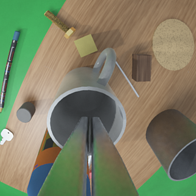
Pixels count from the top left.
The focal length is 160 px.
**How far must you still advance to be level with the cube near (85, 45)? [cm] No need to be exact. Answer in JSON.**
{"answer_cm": 9}

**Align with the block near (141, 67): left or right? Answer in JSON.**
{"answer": "right"}

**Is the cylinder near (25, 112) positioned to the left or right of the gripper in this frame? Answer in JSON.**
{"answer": "left"}

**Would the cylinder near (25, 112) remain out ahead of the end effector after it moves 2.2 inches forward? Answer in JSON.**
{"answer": true}

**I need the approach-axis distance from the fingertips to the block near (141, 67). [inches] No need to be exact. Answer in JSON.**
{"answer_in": 4}

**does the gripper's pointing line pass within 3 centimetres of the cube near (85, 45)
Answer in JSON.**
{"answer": false}

